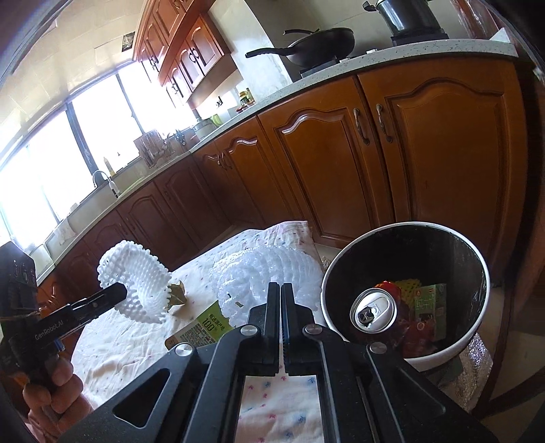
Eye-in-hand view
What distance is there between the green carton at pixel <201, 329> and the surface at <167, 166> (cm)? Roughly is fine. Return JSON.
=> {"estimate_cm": 131}
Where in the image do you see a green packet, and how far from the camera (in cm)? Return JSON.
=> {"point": [431, 310], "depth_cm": 21}
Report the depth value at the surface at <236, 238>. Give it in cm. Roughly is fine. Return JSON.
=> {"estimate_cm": 48}
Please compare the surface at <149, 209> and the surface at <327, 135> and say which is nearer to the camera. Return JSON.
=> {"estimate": "surface at <327, 135>"}
